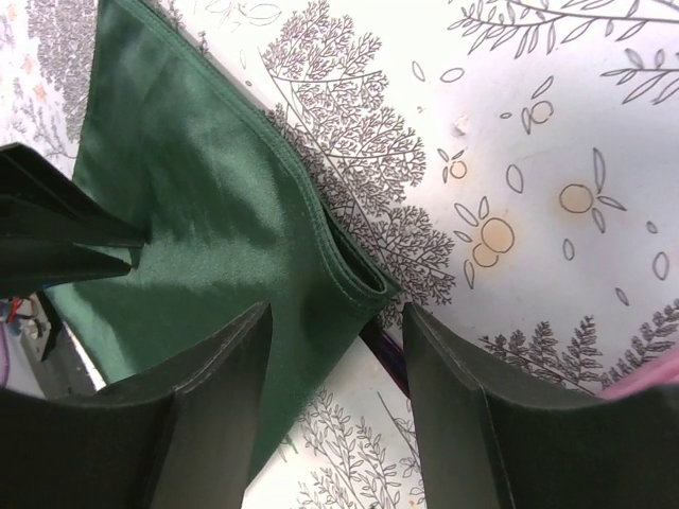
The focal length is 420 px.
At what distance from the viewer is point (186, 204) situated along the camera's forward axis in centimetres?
21.4

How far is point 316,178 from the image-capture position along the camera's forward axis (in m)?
0.169

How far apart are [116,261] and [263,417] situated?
0.430 feet

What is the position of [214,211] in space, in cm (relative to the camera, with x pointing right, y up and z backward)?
(-6.0, 2.3, -20.0)

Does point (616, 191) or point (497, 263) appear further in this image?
point (497, 263)

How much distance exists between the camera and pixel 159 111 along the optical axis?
8.16 inches

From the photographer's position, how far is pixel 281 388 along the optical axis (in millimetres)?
193

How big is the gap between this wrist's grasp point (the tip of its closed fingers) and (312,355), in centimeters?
3.7

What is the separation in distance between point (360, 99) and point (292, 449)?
16.4 cm

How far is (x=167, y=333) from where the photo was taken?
0.810ft

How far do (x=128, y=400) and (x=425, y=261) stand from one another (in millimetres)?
105

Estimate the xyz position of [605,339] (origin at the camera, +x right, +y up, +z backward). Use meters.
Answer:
(0.075, -0.023, -0.116)

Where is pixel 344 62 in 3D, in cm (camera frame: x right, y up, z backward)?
(0.2, 7.3, -15.3)

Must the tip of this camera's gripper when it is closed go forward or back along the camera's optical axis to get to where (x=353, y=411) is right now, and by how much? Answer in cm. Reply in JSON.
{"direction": "forward", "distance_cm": 2.7}

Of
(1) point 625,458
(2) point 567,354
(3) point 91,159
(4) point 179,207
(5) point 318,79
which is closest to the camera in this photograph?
(1) point 625,458

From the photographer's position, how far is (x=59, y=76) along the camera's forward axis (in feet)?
0.967

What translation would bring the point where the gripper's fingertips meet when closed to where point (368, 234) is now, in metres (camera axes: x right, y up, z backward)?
(0.012, 0.028, -0.010)

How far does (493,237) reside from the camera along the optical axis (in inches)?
5.15

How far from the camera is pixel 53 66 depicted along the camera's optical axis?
0.299 meters

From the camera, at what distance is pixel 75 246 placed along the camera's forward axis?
0.238 meters

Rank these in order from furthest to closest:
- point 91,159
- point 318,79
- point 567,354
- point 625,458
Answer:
point 91,159 > point 318,79 > point 567,354 > point 625,458

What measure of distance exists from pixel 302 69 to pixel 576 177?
109 mm

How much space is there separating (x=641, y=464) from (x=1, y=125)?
505 mm

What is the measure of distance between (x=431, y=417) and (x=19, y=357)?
0.534 m

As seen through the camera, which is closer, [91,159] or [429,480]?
[429,480]

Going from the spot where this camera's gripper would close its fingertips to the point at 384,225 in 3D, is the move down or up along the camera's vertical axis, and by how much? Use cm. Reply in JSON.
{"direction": "up", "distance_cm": 3.2}

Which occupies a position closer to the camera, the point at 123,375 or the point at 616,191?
the point at 616,191
